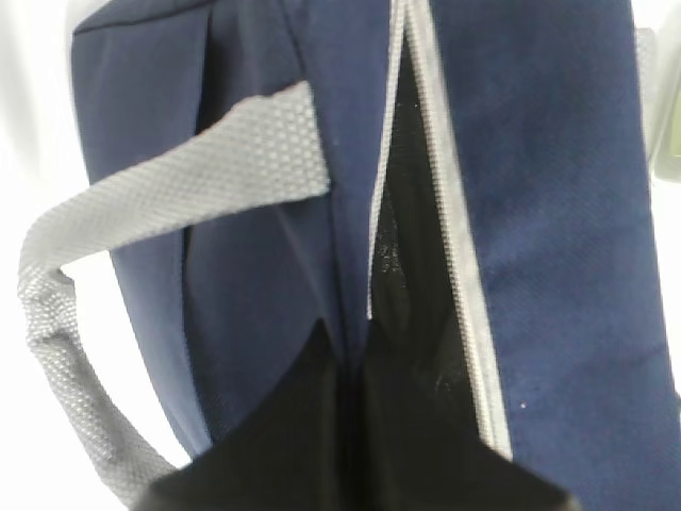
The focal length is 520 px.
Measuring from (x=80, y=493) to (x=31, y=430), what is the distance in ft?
0.157

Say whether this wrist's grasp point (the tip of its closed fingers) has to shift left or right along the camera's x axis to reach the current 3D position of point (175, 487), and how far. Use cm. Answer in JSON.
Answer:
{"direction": "left", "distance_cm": 2.0}

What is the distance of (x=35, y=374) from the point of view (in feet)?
0.913

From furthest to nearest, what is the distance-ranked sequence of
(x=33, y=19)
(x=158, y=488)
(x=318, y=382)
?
(x=33, y=19) → (x=318, y=382) → (x=158, y=488)

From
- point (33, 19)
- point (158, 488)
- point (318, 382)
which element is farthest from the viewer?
point (33, 19)

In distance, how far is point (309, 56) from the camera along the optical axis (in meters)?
0.094

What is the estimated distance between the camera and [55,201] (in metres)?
0.268

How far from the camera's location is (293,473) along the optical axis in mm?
61

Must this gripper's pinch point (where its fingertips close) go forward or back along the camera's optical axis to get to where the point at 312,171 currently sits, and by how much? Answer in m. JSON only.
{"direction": "back", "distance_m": 0.024}

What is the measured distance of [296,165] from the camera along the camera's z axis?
9.6 cm

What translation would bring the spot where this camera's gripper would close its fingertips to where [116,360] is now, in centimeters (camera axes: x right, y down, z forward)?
(-12.8, 3.3, 17.6)

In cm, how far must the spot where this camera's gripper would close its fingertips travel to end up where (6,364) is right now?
23.3

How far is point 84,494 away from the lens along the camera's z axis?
0.300 m

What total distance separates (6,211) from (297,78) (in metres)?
0.228

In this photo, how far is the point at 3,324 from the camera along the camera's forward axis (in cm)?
26.8

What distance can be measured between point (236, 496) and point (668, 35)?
0.478m

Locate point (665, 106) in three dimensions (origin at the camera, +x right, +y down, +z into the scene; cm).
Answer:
(25.6, -10.4, 41.7)

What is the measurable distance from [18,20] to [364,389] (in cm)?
25.7

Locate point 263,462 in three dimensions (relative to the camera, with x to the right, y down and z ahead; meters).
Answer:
(-0.009, 0.027, 0.063)

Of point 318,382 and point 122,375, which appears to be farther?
point 122,375

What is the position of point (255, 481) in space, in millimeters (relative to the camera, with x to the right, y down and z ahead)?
(-9, 27, 58)

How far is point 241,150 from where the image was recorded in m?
0.098

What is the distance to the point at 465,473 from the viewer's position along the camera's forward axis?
0.063m

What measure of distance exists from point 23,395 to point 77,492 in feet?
0.218

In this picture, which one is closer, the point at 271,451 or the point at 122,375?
the point at 271,451

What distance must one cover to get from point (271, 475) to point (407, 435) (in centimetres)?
2.1

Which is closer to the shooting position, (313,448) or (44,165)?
(313,448)
